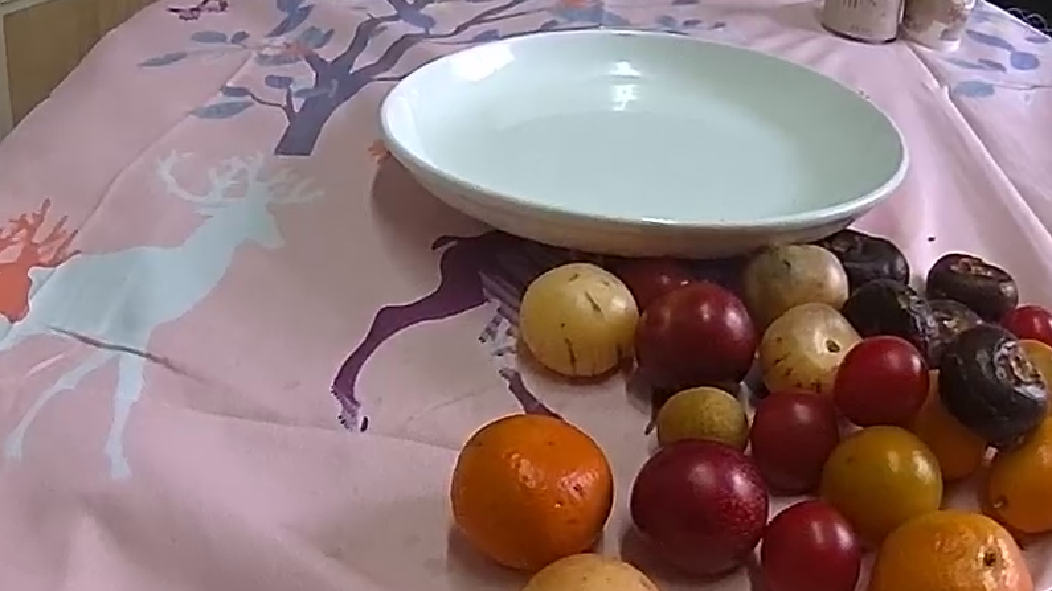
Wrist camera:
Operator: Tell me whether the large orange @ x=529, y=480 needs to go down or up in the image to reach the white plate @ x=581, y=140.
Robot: Up
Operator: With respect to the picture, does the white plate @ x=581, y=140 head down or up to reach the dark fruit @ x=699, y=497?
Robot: Down
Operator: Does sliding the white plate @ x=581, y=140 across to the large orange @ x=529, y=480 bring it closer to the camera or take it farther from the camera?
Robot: Closer
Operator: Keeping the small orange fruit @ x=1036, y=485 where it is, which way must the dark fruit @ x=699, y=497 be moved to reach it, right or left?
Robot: Right
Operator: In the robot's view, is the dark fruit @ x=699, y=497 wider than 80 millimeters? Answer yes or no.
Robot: No
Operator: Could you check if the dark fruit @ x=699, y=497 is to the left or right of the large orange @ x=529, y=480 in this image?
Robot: Right
